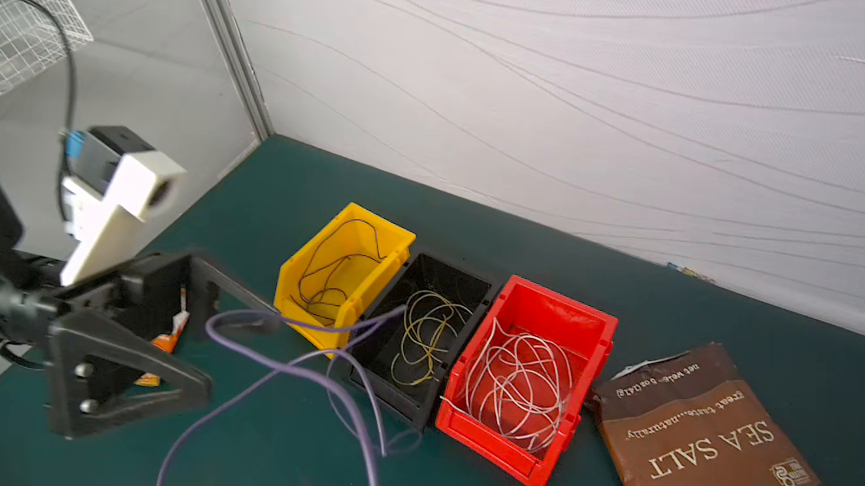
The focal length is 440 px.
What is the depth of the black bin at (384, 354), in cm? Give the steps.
True size ≈ 18.6 cm
Edge pixels: (381, 399), (452, 263)
Apparent size = √((452 - 381)² + (399 - 263)²) = 153 px
Depth = focal length · true size / apparent size = 440 · 18.6 / 153 = 53.5 cm
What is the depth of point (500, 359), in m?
0.542
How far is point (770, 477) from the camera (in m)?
0.407
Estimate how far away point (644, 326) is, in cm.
55.6
